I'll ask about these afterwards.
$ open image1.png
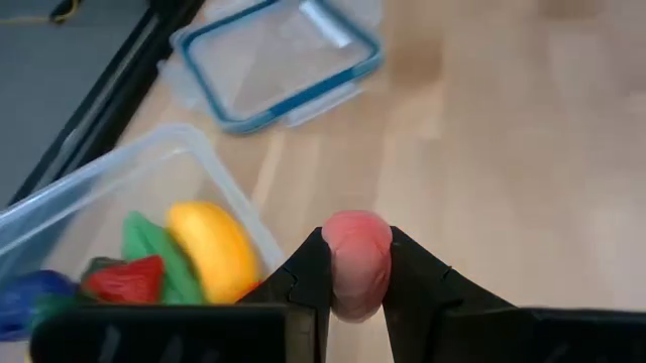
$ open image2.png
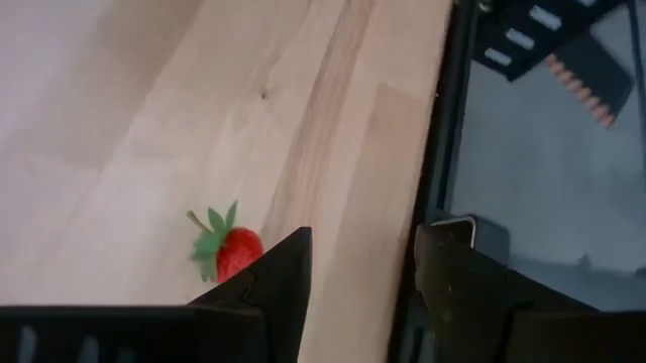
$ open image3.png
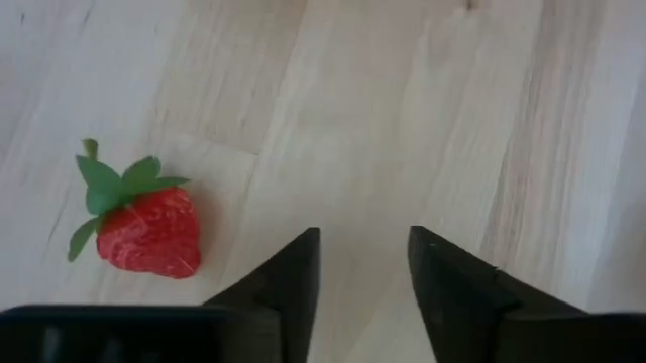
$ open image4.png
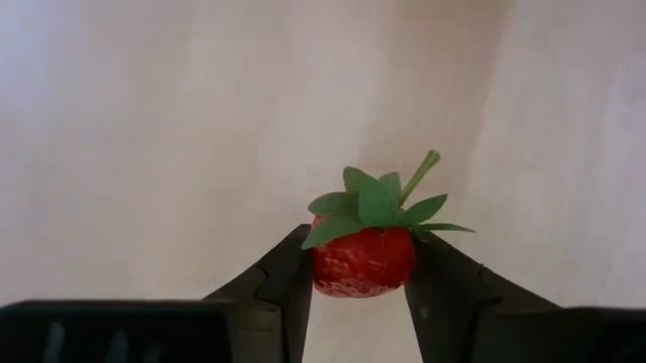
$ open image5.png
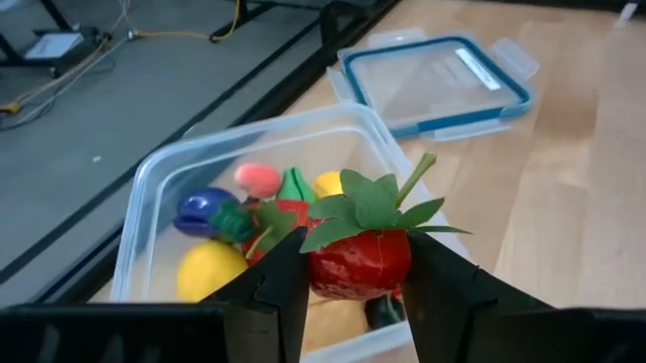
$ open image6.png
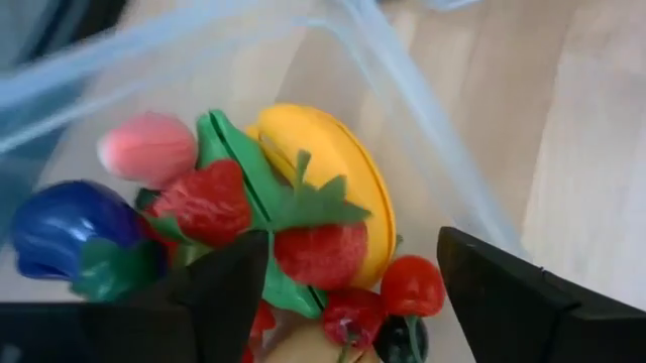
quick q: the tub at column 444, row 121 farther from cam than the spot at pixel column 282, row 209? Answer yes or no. yes
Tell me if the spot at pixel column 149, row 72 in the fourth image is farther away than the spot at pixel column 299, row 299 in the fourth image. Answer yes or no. yes
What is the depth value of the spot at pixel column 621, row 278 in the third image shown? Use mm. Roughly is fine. 124 millimeters
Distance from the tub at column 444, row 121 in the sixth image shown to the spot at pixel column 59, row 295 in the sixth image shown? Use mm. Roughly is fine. 204 millimeters
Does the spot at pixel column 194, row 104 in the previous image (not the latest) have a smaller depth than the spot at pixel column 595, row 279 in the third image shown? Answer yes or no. no
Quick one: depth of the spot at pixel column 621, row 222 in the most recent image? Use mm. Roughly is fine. 161 millimeters
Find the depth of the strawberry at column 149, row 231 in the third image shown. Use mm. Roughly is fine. 101 millimeters
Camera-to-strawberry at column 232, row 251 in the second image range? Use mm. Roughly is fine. 157 millimeters
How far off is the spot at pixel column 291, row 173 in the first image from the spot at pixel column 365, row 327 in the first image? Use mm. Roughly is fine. 123 millimeters
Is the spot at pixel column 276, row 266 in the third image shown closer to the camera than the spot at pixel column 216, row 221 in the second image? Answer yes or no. yes
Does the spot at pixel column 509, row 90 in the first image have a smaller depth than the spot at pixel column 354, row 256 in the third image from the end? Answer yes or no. no
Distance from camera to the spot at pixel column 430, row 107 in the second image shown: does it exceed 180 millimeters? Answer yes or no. yes
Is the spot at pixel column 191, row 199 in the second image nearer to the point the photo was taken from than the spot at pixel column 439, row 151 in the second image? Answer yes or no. yes
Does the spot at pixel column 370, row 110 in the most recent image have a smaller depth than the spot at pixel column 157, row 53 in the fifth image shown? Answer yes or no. yes
